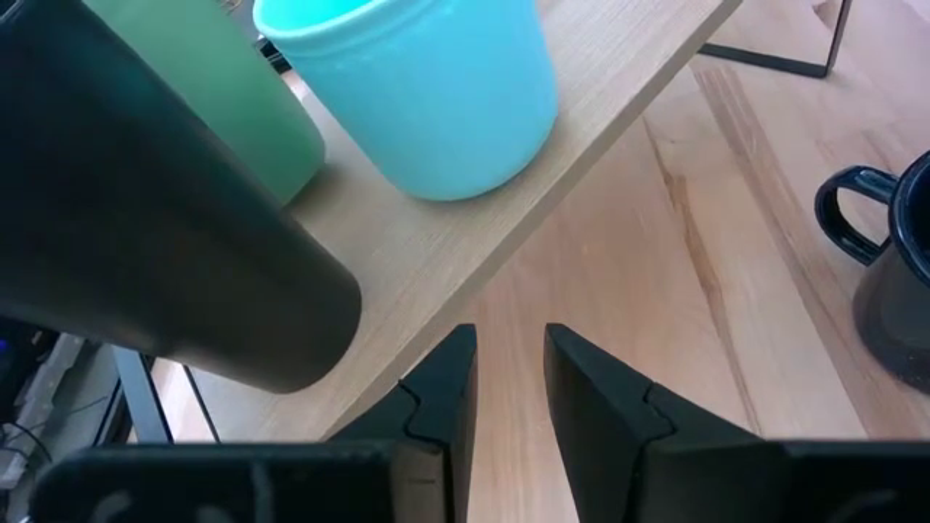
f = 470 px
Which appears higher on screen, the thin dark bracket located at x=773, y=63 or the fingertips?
In the photo, the thin dark bracket located at x=773, y=63 appears higher than the fingertips.
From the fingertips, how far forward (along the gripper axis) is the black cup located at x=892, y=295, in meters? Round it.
The black cup located at x=892, y=295 is 0.08 meters ahead.
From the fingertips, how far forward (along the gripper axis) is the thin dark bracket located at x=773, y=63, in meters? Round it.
The thin dark bracket located at x=773, y=63 is 0.29 meters ahead.
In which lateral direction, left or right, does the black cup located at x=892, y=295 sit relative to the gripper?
My answer: right.
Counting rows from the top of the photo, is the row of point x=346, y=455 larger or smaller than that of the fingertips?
The row number is larger for point x=346, y=455.
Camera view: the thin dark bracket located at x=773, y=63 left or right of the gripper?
Confirmed: right.
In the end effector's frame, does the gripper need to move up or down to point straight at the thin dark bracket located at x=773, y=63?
In the gripper frame, pointing straight at the thin dark bracket located at x=773, y=63 requires the gripper to move up.
